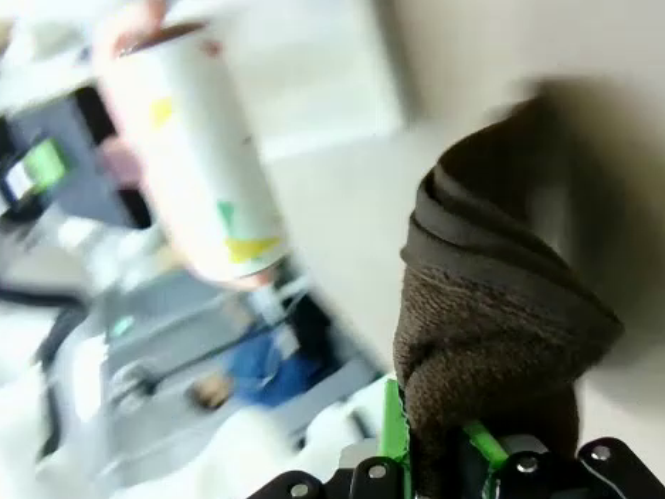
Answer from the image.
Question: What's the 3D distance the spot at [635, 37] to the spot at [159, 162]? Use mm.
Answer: Approximately 170 millimetres.

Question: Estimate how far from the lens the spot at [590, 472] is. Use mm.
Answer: The depth is 88 millimetres.

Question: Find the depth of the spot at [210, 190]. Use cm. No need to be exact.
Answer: About 19 centimetres from the camera.

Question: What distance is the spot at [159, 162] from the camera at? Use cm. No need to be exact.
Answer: The spot at [159, 162] sits about 19 centimetres away.

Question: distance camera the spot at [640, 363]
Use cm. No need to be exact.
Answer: It's 19 centimetres away.

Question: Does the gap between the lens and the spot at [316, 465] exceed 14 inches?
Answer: Yes.

